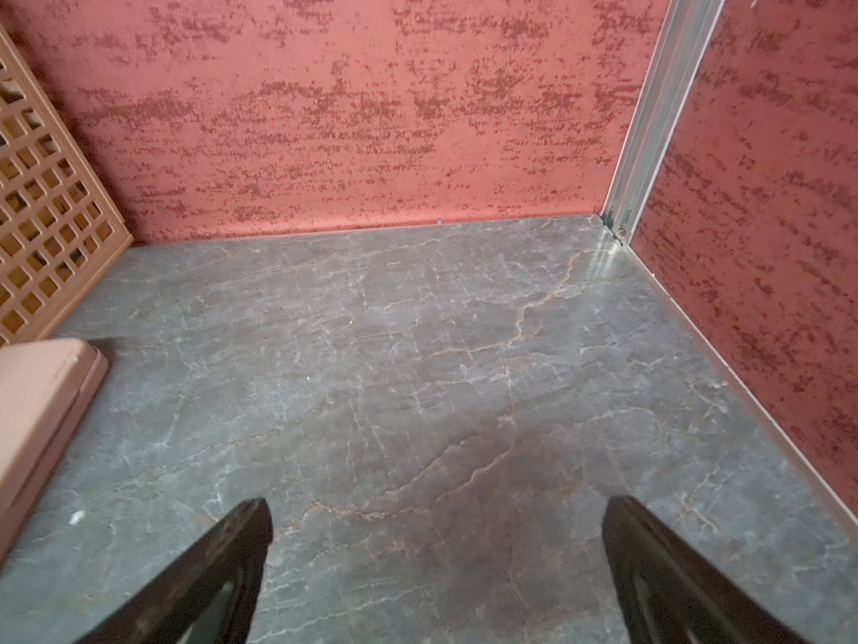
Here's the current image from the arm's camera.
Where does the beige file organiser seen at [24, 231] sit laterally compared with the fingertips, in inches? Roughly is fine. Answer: Left: 14 inches.
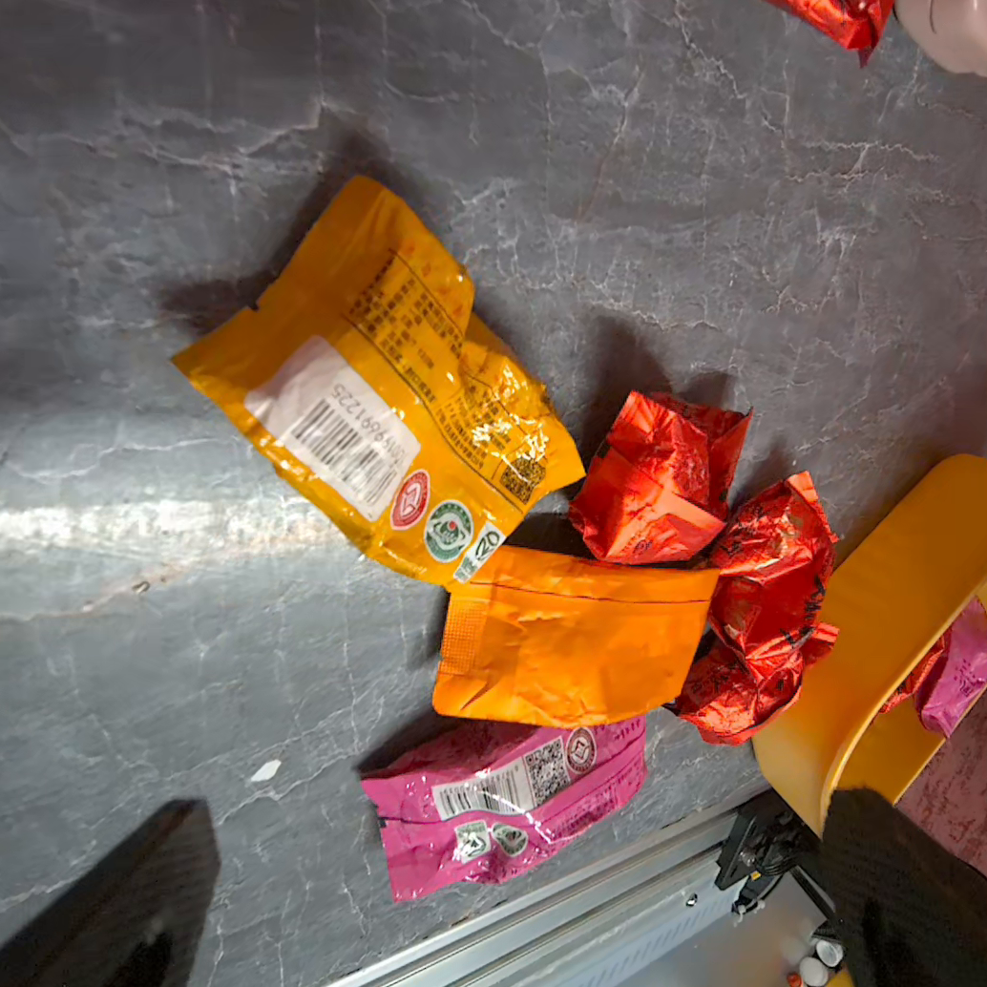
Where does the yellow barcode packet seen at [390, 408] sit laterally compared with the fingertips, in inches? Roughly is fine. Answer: Left: 1 inch.
